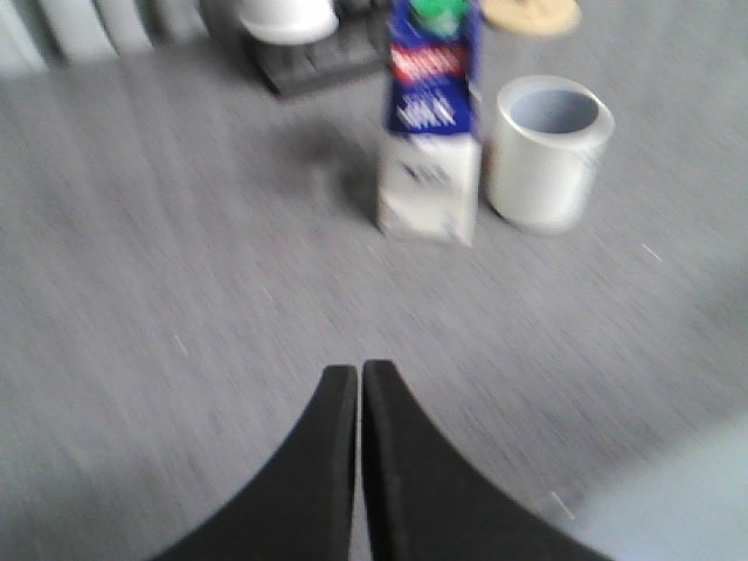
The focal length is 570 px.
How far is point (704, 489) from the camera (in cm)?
34.9
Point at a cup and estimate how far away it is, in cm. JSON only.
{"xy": [547, 152], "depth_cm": 43.8}
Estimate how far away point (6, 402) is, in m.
0.403
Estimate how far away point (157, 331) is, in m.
0.438
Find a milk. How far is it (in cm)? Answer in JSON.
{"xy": [431, 129], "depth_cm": 41.2}
